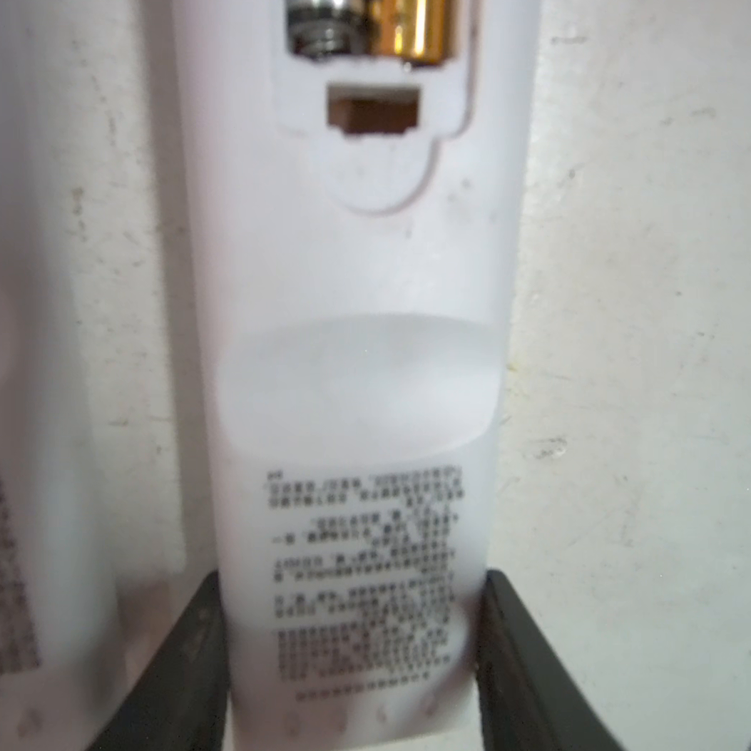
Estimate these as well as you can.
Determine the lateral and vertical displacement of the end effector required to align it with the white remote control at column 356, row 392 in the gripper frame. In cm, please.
Roughly 0.2 cm right and 4.8 cm up.
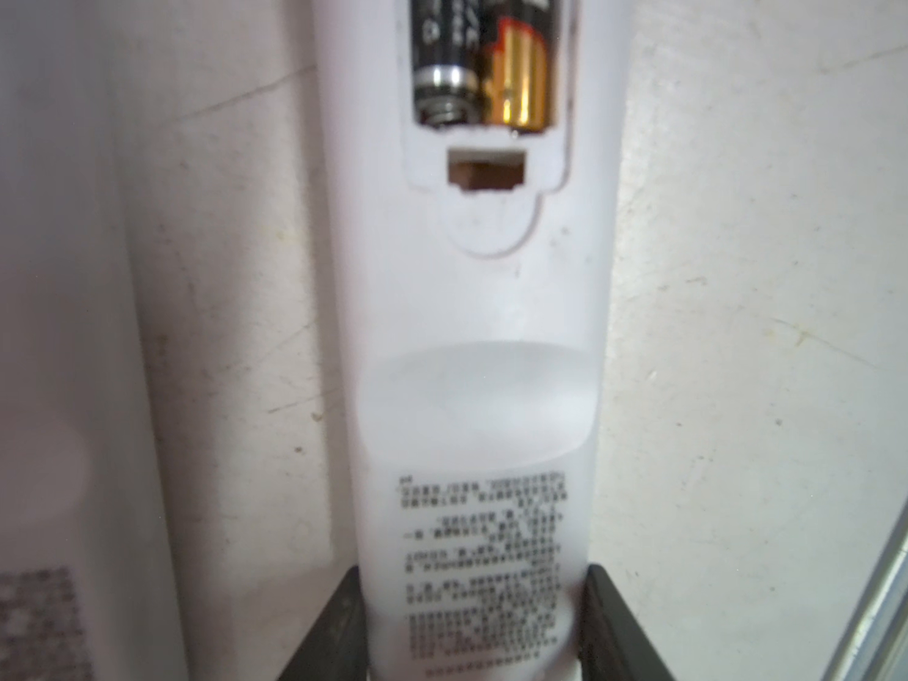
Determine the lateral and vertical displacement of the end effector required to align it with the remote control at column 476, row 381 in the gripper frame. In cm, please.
Roughly 0.2 cm right and 5.3 cm up.
